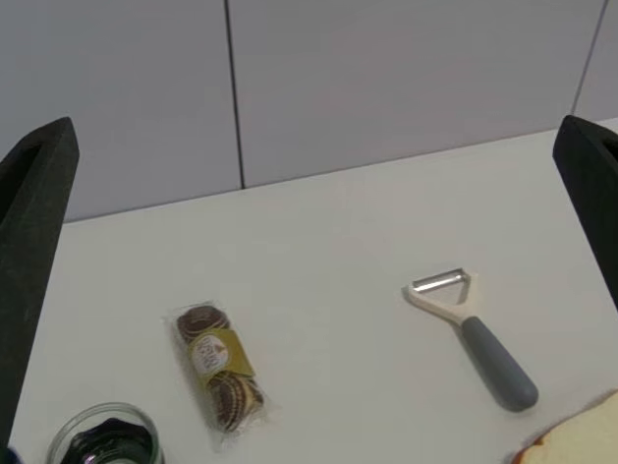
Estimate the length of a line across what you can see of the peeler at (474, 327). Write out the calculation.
True size: about 14.2 cm
Opposite edges: (429, 277), (537, 398)
Size in the image = sqrt((537 - 429)^2 + (398 - 277)^2) = 162 px
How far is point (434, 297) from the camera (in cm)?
57.5
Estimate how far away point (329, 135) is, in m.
0.692
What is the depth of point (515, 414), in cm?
48.6
